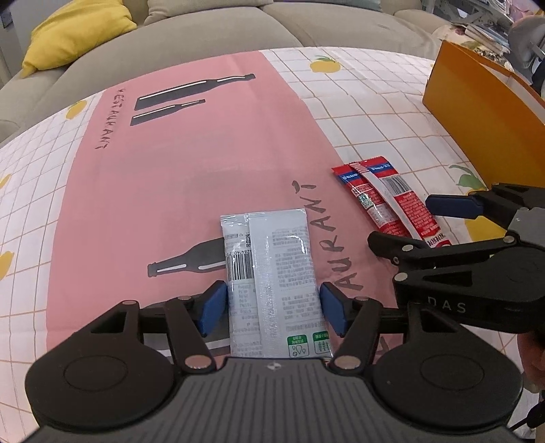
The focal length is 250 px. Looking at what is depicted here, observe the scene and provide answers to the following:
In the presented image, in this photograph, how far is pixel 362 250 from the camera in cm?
18.0

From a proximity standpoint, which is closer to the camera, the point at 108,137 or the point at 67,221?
the point at 67,221

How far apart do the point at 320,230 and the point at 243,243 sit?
0.060m

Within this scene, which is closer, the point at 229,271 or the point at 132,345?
the point at 132,345

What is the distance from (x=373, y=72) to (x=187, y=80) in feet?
0.997

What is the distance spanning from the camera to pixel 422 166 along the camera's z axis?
230mm

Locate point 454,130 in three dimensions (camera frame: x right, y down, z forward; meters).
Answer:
(0.240, -0.130, 0.256)

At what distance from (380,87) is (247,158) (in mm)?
251

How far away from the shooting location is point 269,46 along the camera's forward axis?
410 millimetres

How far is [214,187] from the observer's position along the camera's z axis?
20.9 cm

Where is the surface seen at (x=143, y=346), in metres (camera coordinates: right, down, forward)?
(-0.038, 0.034, 0.061)

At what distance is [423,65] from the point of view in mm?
409

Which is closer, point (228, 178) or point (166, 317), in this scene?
point (166, 317)

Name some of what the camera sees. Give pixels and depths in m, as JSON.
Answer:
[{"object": "red packet", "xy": [385, 201], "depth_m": 0.192}, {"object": "silver-white snack packet", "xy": [273, 273], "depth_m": 0.153}]

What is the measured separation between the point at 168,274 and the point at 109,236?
0.071 metres

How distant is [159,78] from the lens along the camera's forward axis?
13.15 inches

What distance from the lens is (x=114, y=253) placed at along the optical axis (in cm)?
17.6

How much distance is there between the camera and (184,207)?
7.84 inches
